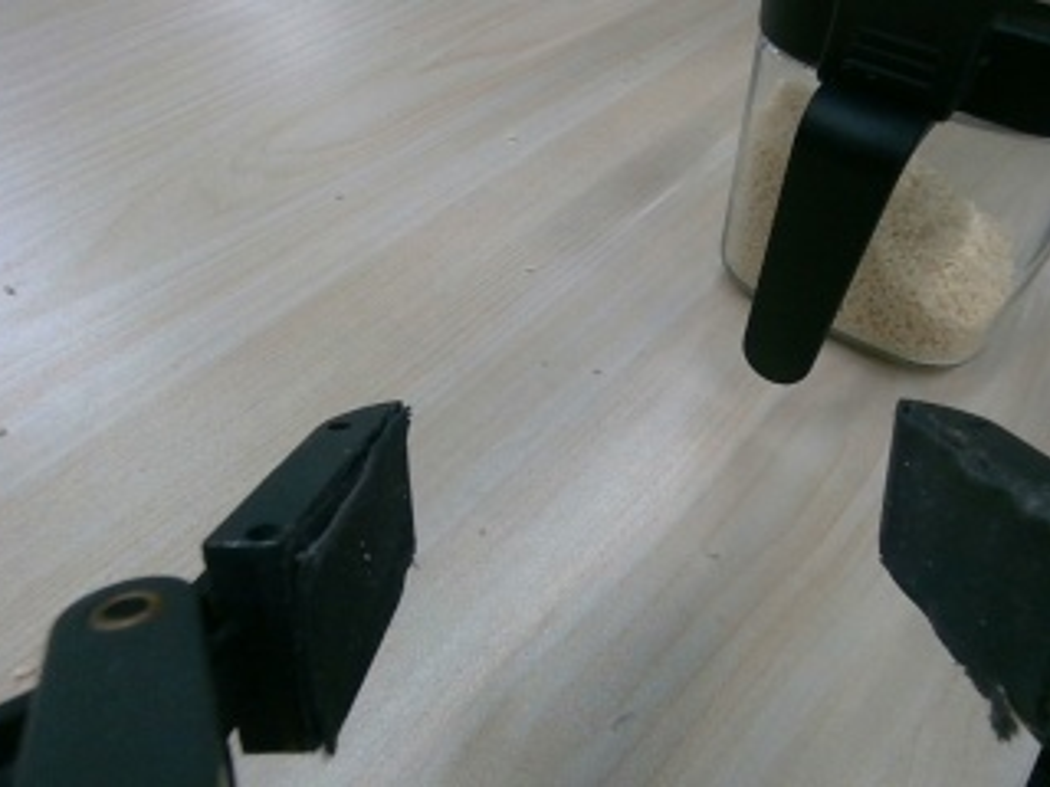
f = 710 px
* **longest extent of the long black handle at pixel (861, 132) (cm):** 5.6
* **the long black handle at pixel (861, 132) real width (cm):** 1.6
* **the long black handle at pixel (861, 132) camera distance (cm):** 11.6
